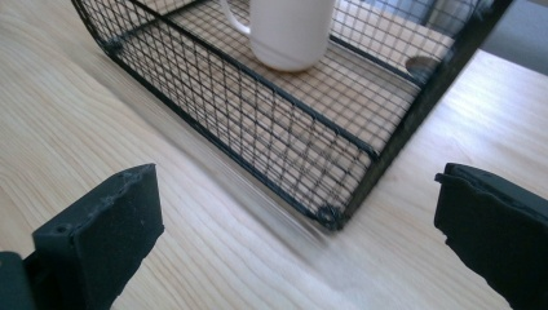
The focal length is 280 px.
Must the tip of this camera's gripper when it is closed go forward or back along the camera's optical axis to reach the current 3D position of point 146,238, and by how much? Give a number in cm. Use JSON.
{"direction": "back", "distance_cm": 3.5}

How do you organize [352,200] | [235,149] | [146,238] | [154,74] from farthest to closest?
[154,74] → [235,149] → [352,200] → [146,238]

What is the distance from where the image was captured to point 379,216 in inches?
8.60

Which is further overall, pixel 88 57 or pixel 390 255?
pixel 88 57

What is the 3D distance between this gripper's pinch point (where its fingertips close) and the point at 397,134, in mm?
65

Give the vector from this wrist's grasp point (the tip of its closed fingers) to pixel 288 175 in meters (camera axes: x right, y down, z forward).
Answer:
(0.004, 0.010, 0.122)

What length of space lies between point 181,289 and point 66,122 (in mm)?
194

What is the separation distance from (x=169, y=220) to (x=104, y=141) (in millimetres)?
103

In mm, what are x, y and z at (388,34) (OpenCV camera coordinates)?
(145, -153, 353)

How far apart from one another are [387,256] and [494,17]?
0.16 m

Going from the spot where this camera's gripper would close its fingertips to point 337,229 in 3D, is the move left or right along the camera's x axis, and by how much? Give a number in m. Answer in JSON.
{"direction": "right", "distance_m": 0.038}

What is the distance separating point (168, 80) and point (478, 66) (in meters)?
0.35

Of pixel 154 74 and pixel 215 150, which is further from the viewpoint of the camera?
pixel 154 74

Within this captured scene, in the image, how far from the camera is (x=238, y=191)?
226mm

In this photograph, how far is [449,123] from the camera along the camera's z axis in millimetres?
275

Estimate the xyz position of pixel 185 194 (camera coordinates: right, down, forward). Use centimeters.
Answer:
(-7.0, 3.2, 22.3)

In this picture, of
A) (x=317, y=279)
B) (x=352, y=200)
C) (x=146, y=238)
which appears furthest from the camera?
(x=317, y=279)

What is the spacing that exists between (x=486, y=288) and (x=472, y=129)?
14.8 cm

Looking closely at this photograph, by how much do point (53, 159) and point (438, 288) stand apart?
31.6cm

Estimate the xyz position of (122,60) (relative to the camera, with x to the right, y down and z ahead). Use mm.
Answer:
(-162, -101, 298)

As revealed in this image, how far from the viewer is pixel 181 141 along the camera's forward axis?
252 mm

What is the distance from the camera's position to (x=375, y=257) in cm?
20.1

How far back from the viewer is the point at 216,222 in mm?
211

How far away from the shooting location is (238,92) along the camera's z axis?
11.30 inches

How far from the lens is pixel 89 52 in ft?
1.04

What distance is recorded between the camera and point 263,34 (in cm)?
26.7
